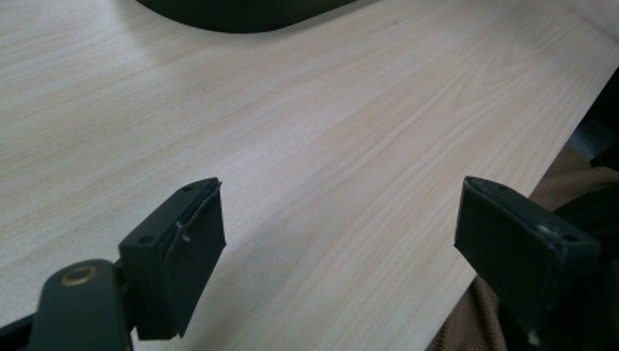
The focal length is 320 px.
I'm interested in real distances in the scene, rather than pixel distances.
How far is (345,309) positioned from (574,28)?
368mm

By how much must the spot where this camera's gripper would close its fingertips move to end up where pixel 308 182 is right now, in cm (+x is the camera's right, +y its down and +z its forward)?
(-1.0, -0.4, 4.8)

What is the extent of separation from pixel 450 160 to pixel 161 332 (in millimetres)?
177

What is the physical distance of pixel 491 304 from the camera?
17.2cm

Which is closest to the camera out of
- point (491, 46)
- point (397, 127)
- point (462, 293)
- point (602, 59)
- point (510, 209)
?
point (510, 209)

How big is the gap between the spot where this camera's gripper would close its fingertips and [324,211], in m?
0.044

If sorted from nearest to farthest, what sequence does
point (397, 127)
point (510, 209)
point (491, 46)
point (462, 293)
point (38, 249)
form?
point (510, 209) < point (38, 249) < point (462, 293) < point (397, 127) < point (491, 46)

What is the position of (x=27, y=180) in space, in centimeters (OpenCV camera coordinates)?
(-11.5, 0.2, 12.8)

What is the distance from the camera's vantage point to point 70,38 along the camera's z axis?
0.162 m

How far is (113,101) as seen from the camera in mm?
153

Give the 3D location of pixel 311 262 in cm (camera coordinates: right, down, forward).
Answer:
(0.1, 3.9, 14.3)

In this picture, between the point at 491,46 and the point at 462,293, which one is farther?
the point at 491,46

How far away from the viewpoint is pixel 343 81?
199mm

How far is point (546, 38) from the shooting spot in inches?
11.48

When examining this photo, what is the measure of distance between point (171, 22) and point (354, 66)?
0.373ft

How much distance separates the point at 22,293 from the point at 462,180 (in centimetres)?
21.0

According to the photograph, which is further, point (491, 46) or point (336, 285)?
point (491, 46)

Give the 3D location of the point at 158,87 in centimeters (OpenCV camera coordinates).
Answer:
(-7.8, -4.6, 16.3)

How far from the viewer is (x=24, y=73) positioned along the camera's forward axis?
14.8 cm

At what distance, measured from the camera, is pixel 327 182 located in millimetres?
164

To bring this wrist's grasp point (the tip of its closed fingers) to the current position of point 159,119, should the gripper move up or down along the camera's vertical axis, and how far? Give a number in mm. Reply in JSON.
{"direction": "up", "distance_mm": 35}

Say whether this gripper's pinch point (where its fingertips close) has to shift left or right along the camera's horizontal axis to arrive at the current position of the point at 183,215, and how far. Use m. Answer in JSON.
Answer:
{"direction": "left", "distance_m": 0.040}

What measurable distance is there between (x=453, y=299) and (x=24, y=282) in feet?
0.584

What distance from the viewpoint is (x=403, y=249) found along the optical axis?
0.158m

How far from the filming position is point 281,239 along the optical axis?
5.69 inches
